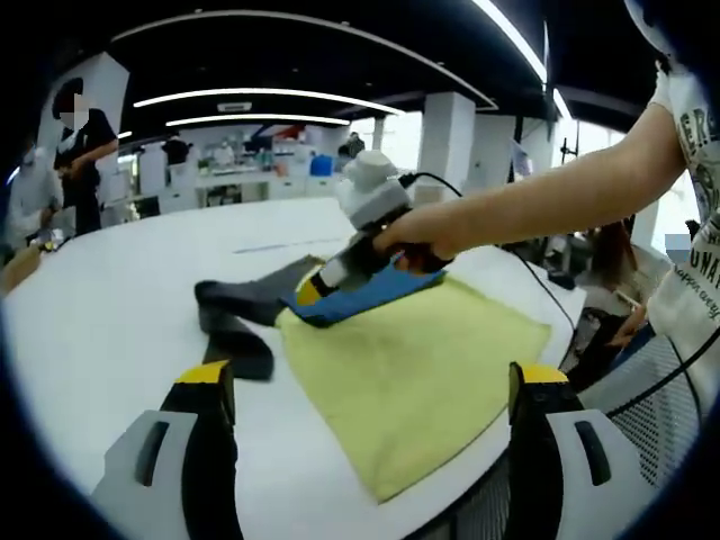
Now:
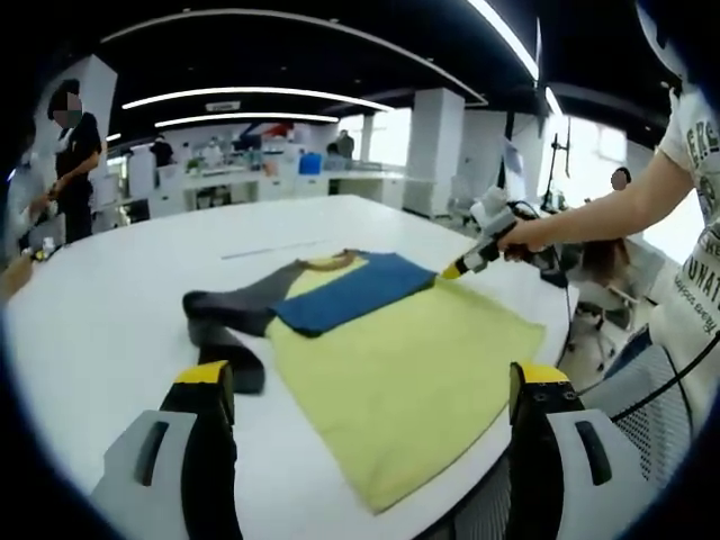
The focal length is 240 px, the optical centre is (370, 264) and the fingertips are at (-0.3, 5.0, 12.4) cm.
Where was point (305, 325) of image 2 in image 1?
[315, 316]
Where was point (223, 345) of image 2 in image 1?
[233, 332]
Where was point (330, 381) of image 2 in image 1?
[338, 371]
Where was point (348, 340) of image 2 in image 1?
[357, 332]
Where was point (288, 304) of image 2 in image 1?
[298, 296]
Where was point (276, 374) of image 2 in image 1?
[284, 362]
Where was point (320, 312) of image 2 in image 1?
[330, 304]
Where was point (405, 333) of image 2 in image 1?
[413, 327]
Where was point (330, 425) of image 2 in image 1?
[336, 413]
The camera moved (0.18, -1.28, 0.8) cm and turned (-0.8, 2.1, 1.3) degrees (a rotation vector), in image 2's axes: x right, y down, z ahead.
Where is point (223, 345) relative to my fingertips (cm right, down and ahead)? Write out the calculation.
Match in image 1: (233, 332)
Lens distortion: too large to triangulate
Depth by eye ≈ 22.7 cm
Right of the camera ≈ -17.0 cm
Down from the camera ≈ 9.4 cm
From the fingertips = (right, down, depth) − fingertips = (-17.0, 9.4, 22.7) − (-0.3, 5.0, 12.4) = (-16.7, 4.4, 10.3) cm
Between the fingers? no
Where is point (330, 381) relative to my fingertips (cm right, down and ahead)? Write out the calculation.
Match in image 1: (338, 371)
Lens distortion: too large to triangulate
Depth by eye ≈ 23.0 cm
Right of the camera ≈ -4.3 cm
Down from the camera ≈ 12.5 cm
From the fingertips = (right, down, depth) − fingertips = (-4.3, 12.5, 23.0) − (-0.3, 5.0, 12.4) = (-4.0, 7.5, 10.6) cm
Between the fingers? no
